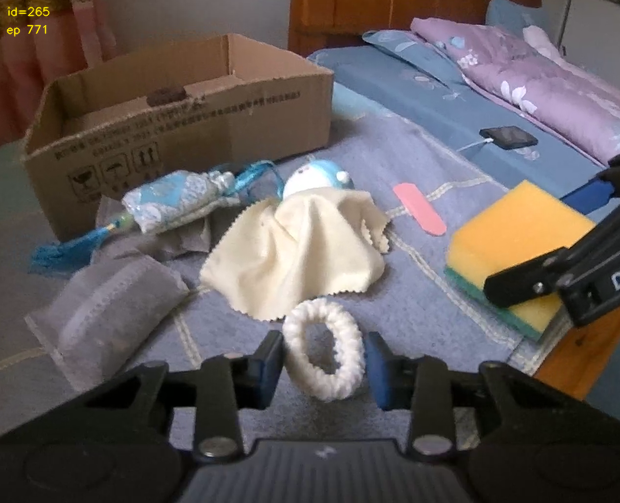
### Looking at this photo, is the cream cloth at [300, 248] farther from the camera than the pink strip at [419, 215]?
no

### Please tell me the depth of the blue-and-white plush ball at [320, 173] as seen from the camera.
~229 mm

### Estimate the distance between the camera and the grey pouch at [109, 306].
~170 mm

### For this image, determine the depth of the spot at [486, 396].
~79 mm

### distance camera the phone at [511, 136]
~680 mm

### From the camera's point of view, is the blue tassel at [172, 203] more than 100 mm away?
yes

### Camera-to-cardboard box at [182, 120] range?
~235 mm

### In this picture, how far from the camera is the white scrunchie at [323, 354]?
~178 mm

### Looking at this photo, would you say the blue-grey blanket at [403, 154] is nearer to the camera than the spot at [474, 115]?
yes

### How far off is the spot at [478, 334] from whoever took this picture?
~195 mm

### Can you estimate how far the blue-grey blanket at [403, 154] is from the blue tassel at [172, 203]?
~225 mm

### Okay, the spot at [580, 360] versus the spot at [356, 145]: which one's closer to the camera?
the spot at [580, 360]

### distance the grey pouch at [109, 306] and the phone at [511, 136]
~797 mm

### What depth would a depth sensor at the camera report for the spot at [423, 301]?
~213 mm

